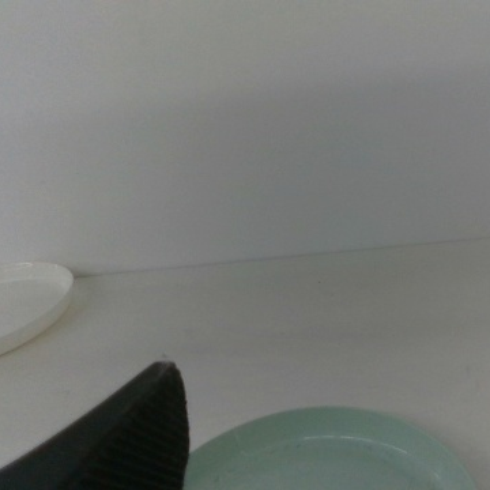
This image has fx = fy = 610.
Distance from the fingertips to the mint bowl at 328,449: 27.9 centimetres.
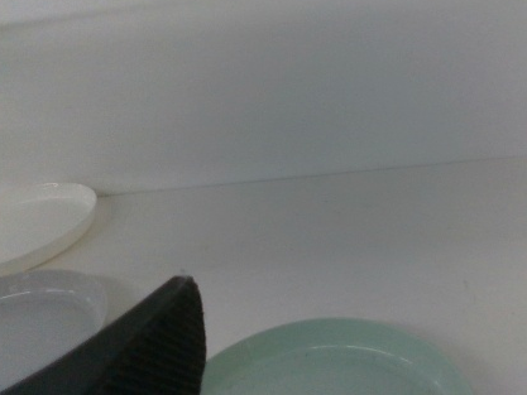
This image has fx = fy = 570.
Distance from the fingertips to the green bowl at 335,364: 27.4 centimetres.
